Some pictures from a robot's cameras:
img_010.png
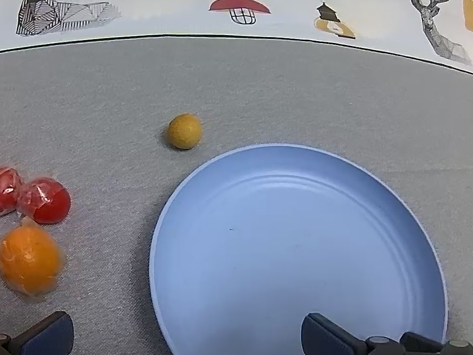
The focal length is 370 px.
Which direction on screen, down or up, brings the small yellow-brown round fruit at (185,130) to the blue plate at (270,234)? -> down
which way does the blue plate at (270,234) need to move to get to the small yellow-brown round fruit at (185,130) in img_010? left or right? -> left
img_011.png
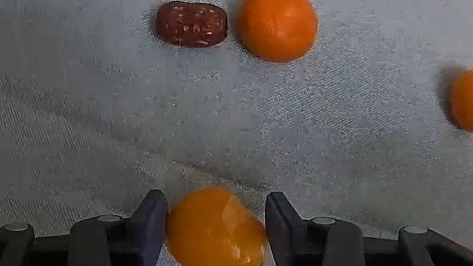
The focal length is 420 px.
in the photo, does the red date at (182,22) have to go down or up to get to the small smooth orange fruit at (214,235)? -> down
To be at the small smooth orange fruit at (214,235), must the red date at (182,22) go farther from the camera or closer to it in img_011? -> closer
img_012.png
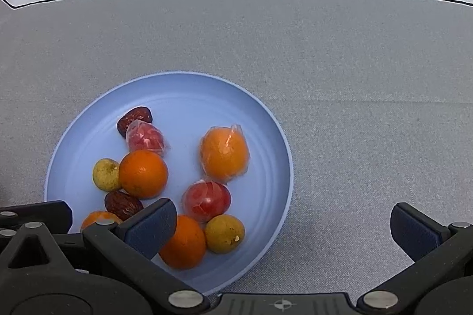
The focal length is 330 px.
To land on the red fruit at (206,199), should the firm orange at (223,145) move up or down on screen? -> down
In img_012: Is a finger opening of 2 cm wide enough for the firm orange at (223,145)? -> no
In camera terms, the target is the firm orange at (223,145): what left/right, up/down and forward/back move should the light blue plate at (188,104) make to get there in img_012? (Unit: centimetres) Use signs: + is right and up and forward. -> 4.4, -3.4, -5.3
